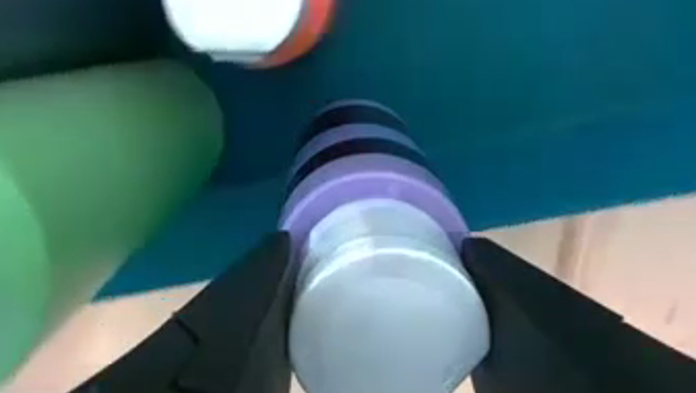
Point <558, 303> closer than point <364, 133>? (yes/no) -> yes
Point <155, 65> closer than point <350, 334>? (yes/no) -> no
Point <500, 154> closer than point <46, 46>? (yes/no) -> no
